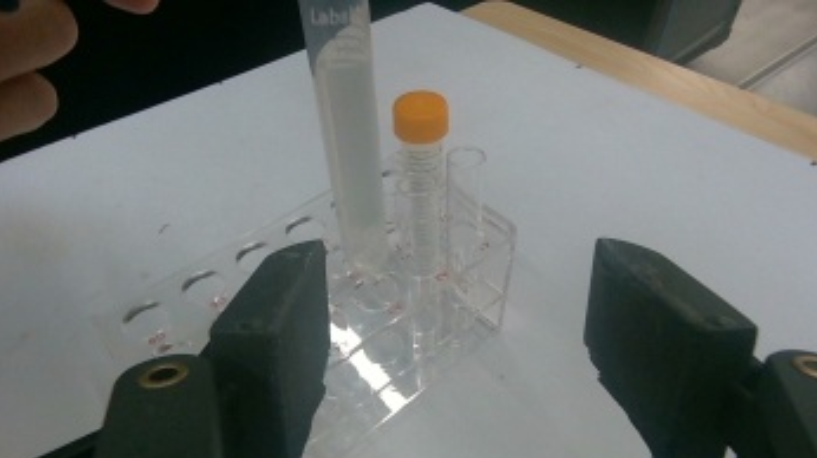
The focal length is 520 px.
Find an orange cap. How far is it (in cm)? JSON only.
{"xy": [421, 112], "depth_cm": 18.7}
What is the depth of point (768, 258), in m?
0.298
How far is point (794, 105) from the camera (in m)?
1.651
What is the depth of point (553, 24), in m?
0.557
